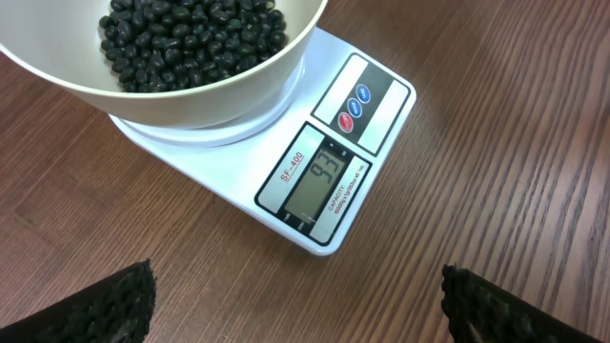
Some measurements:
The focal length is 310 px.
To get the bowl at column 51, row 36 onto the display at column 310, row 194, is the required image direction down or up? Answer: down
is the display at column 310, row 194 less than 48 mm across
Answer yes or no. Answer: Yes
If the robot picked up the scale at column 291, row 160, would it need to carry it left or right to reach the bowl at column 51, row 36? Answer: left
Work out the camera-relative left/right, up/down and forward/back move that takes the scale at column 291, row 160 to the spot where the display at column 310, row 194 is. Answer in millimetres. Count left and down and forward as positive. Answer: (-13, 23, -4)
